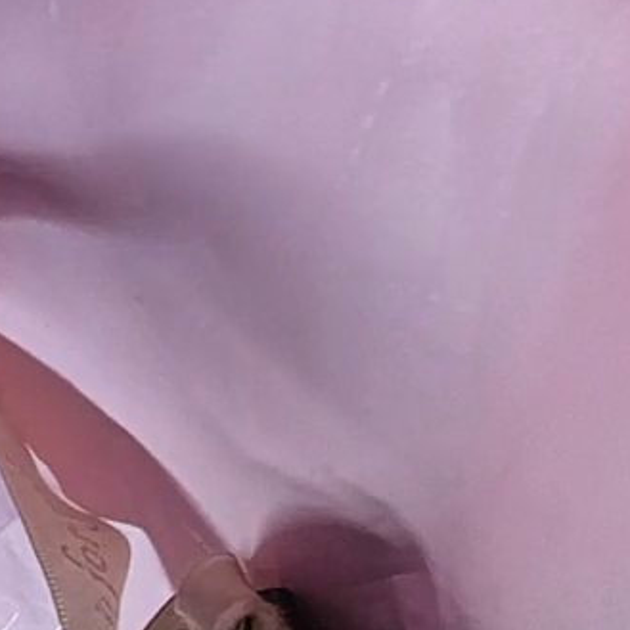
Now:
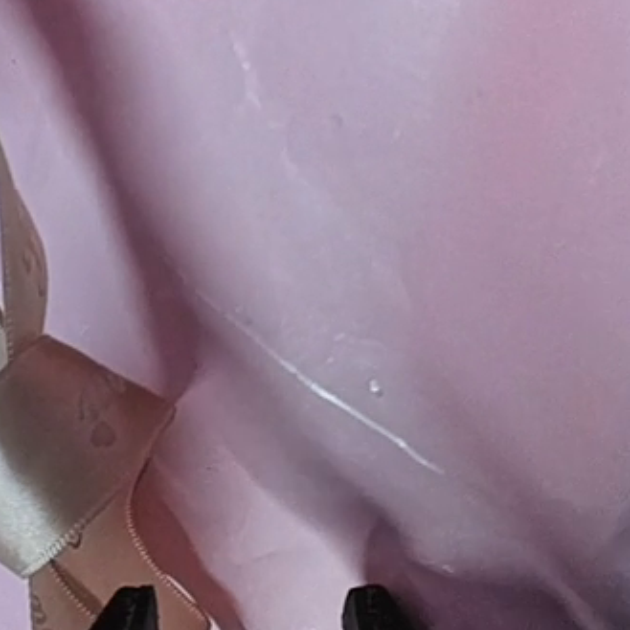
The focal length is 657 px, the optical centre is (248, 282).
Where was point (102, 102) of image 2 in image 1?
moved
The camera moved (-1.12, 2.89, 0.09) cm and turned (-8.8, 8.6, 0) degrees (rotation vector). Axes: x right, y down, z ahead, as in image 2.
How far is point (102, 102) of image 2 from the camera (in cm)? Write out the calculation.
Match in image 1: it moved, so can't triangulate
Depth ~ 9.8 cm
